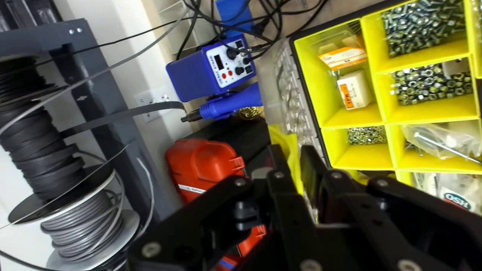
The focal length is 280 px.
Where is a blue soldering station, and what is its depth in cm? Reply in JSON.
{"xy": [213, 70], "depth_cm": 57.0}
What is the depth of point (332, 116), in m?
0.53
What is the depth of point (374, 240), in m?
0.08
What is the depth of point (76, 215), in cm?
48.8
